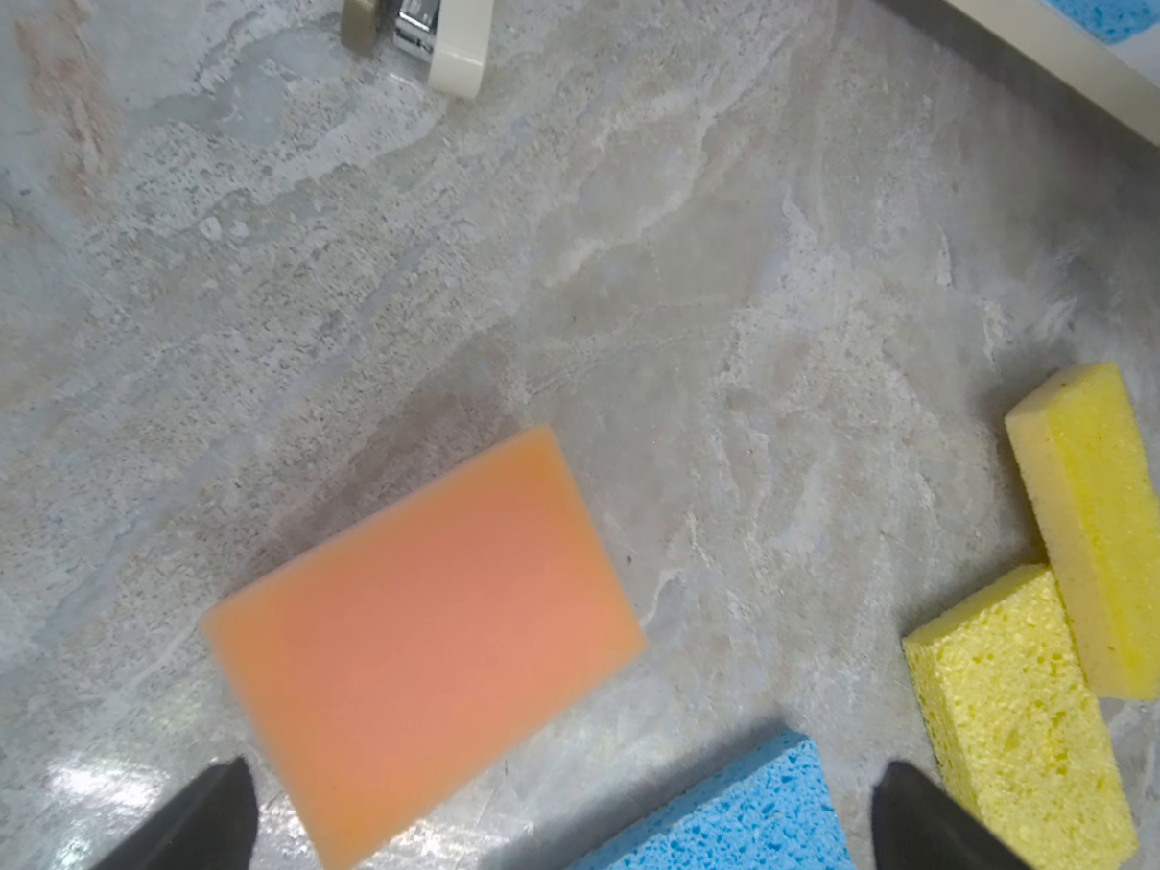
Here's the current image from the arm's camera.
Which has the larger depth value, the orange sponge @ (406, 650) or the green-backed yellow sponge @ (1001, 687)? -> The green-backed yellow sponge is further.
Give an estimate of the distance between the orange sponge @ (406, 650) and the green-backed yellow sponge @ (1001, 687). -> roughly 233 mm
How wide is the orange sponge @ (406, 650), for grasping purposes? -> 70 mm, roughly.
